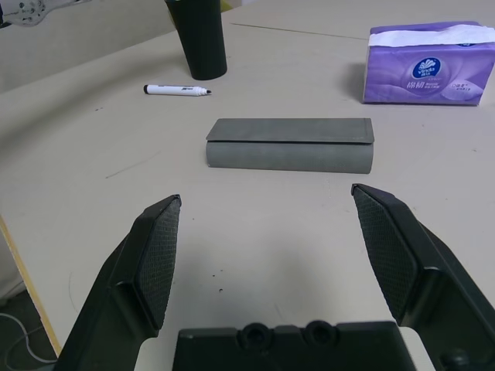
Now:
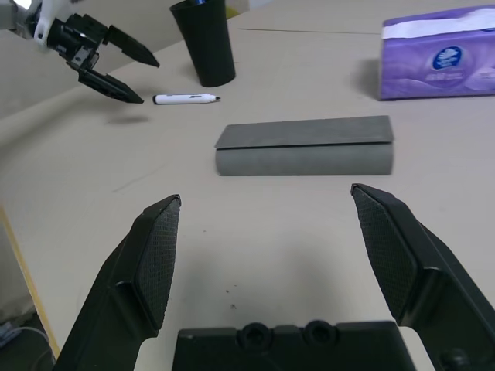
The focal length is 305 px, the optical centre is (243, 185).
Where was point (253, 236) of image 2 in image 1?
[240, 225]
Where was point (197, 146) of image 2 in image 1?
[188, 137]
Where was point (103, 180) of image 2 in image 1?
[93, 166]
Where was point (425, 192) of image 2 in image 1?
[399, 191]
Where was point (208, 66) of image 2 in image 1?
[201, 60]
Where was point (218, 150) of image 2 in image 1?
[209, 142]
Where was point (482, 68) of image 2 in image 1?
[457, 79]
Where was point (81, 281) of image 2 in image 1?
[72, 262]
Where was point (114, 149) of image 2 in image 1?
[105, 136]
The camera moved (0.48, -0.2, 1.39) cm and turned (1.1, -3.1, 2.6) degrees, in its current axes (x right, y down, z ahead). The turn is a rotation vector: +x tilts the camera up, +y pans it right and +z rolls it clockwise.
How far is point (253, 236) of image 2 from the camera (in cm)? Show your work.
In image 1: (240, 225)
Lens distortion: small
Corrected for the turn = (240, 225) rotated by (-1.1, 3.1, -2.6) degrees = (258, 231)
Parallax in x = 258 - 253 = 5 px, too small to triangulate
Depth ≈ 23.3 cm
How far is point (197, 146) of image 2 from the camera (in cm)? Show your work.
In image 1: (188, 137)
Lens distortion: small
Corrected for the turn = (188, 137) rotated by (-1.1, 3.1, -2.6) degrees = (203, 146)
Parallax in x = 203 - 197 = 6 px, too small to triangulate
Depth ≈ 35.3 cm
